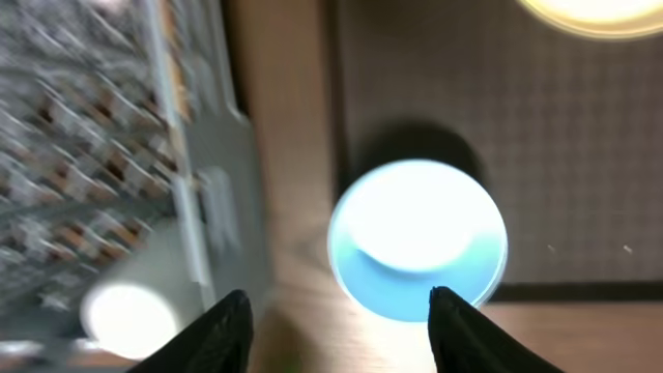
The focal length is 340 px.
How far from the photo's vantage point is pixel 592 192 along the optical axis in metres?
0.254

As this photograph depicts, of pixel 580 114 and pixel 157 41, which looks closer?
pixel 157 41

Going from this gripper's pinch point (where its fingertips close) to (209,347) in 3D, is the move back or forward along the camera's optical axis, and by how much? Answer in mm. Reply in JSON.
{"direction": "back", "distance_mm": 32}

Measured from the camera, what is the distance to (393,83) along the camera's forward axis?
0.256m

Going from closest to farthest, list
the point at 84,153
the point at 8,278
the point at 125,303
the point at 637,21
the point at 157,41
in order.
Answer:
the point at 157,41 < the point at 125,303 < the point at 637,21 < the point at 84,153 < the point at 8,278

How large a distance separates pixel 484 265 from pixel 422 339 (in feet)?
0.338

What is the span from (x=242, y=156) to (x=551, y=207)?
0.243 metres

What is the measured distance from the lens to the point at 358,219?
274 millimetres

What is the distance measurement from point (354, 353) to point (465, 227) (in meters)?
0.155

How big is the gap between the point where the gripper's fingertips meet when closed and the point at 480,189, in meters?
0.160

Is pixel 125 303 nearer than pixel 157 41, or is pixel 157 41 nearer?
pixel 157 41

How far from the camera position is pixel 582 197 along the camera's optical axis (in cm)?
25.6

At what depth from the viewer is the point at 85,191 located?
0.285 meters

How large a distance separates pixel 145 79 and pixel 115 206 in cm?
11.1

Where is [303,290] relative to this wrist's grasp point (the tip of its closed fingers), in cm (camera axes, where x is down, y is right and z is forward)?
(5.8, -2.7, 20.5)

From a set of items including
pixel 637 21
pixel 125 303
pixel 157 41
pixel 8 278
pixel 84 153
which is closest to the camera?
pixel 157 41

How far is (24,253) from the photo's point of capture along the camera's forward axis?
30.0 cm

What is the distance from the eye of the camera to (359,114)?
0.264m

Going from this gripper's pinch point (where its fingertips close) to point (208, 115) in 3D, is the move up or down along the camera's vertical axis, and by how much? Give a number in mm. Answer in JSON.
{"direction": "up", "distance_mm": 79}

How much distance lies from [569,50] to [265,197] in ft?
0.837

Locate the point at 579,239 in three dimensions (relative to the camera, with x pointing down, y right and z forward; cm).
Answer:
(4.1, 19.3, 26.2)

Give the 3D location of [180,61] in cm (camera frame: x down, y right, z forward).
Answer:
(-7.1, -8.6, 18.8)

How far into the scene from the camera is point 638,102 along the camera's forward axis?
0.239 meters

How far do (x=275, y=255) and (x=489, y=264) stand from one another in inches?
6.80

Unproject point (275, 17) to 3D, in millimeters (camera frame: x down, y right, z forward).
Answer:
(-132, -46, 259)

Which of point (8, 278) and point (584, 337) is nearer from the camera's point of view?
point (584, 337)

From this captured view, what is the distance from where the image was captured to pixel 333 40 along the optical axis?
25.6 cm
